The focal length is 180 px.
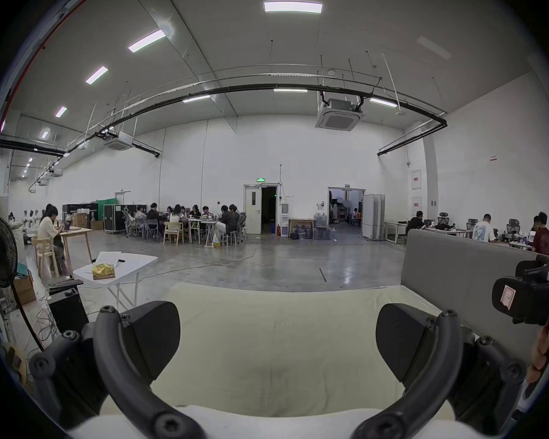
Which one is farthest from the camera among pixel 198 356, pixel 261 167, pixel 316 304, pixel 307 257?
pixel 261 167

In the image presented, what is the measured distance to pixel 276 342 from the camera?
0.715 m

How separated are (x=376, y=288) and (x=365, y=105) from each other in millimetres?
7005

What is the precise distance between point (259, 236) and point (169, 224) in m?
3.499

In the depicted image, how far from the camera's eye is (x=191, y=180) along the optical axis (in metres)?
7.275

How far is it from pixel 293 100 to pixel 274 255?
5.695 metres

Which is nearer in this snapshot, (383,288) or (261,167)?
(383,288)

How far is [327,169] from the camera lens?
7006 millimetres

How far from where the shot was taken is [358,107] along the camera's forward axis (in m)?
3.095

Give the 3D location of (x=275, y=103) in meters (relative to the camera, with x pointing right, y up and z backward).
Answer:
(0.008, 4.611, -6.006)

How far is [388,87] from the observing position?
375.5 centimetres

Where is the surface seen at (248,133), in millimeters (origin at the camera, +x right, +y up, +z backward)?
(-1153, 3739, -7006)

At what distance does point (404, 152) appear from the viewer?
6.635m

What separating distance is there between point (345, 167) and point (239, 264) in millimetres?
6033

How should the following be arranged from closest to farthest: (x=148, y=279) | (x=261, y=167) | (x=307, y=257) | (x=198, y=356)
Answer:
(x=198, y=356)
(x=148, y=279)
(x=307, y=257)
(x=261, y=167)

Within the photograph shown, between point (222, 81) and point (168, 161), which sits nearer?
point (222, 81)

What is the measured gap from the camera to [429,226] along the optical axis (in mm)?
3801

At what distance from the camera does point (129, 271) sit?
84.2cm

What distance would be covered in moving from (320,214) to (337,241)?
4.954 ft

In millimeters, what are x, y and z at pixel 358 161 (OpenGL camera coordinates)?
(3671, 2582, -6889)

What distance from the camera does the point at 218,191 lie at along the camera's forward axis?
286.64 inches

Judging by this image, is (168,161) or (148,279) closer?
(148,279)

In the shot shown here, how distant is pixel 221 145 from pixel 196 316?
7.550 metres
